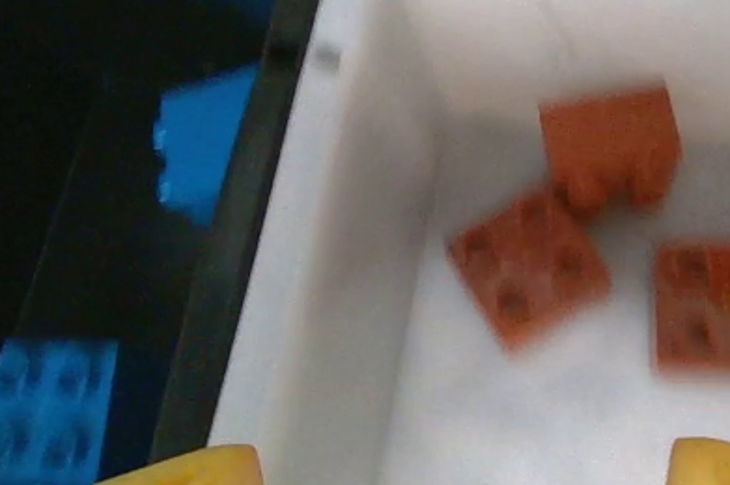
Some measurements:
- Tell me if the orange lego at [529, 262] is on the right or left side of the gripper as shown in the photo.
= right
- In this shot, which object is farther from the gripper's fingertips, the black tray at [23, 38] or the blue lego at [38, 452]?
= black tray
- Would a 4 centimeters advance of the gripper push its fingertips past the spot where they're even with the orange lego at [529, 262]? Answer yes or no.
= no
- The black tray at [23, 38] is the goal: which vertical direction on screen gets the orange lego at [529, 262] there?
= up
